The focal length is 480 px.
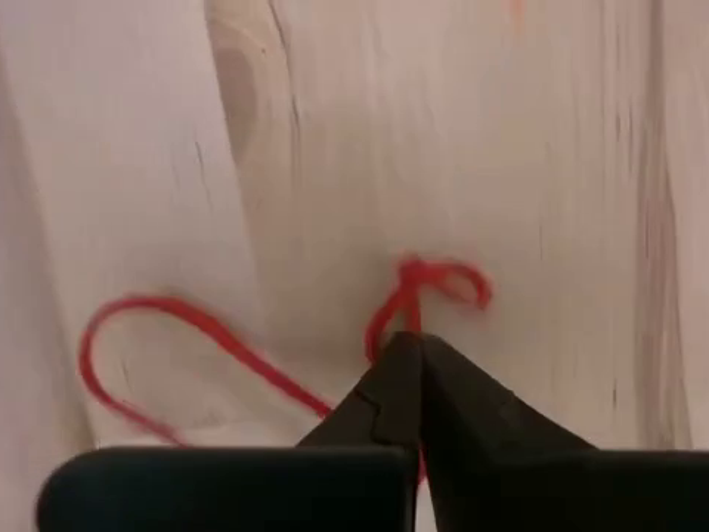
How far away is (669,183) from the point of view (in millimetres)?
102

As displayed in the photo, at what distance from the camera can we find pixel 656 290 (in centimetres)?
10.6

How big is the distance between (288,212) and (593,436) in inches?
3.51

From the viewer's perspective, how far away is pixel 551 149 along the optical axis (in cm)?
10.1

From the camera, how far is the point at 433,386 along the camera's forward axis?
0.267 ft

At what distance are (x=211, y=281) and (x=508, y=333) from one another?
6.7cm

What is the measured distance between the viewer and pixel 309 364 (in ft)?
0.359

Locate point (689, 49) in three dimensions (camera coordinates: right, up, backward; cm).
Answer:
(7.0, 4.5, -9.7)

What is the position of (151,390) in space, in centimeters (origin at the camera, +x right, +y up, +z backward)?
(-4.6, -2.8, -11.1)

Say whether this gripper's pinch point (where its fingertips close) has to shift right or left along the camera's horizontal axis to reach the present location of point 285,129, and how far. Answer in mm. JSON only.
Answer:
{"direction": "left", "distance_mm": 30}

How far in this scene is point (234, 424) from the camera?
112 millimetres

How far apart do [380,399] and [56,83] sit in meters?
0.090

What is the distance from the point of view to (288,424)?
0.112 meters

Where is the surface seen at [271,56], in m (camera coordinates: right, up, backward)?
(-0.017, 0.042, -0.098)

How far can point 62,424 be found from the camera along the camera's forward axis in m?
0.112

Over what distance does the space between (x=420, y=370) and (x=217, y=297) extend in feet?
0.159

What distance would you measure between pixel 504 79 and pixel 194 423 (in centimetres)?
10.2

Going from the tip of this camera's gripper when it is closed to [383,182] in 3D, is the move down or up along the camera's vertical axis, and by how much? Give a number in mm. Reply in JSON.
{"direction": "up", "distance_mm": 37}

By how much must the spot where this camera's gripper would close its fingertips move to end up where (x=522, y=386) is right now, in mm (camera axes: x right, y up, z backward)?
(23, -9, -2)

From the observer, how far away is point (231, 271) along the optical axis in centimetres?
10.6

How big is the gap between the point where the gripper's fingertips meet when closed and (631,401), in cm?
5.2

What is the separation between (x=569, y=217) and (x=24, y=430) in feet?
0.434
